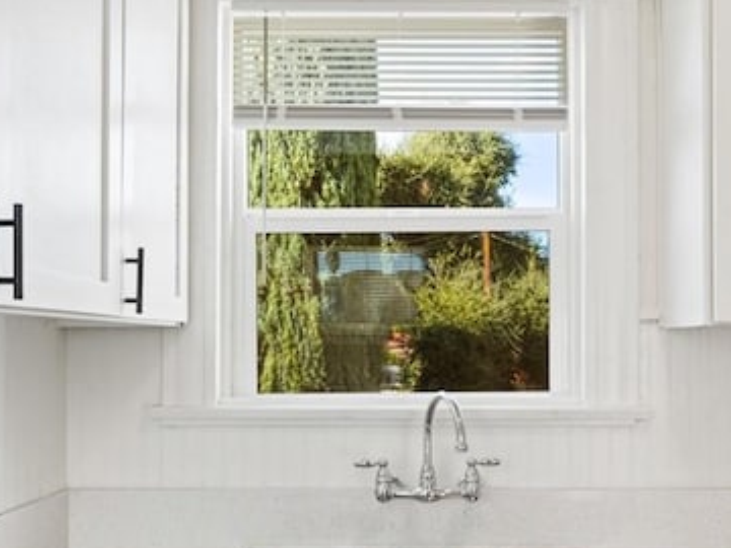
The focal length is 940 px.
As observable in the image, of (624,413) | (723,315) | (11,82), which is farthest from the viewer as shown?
(624,413)

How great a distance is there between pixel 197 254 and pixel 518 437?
2.93ft

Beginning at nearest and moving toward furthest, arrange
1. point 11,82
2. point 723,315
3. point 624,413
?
point 11,82 → point 723,315 → point 624,413

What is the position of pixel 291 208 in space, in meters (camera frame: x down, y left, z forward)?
(-0.17, 0.19, 2.44)

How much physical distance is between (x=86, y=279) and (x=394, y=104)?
1.11 m

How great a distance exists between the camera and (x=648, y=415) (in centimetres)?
220

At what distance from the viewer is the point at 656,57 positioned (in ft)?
7.45

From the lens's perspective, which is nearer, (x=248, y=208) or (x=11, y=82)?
(x=11, y=82)

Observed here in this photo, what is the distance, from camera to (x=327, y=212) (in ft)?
7.99

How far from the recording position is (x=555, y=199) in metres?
2.41

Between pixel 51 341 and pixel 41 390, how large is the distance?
13cm

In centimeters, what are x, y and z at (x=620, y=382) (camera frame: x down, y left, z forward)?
(26, -62, 222)

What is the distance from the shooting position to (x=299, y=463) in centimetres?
225

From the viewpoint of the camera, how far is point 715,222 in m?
1.88

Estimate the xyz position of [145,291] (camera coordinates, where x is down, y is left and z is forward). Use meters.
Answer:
(0.04, 0.43, 1.88)

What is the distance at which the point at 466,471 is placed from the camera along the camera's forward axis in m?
2.19

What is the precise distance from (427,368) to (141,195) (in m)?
0.88

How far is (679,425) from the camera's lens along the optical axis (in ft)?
7.22

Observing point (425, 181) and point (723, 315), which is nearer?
point (723, 315)

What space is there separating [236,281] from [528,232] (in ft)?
2.49

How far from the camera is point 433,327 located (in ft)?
7.84

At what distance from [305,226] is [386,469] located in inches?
26.1
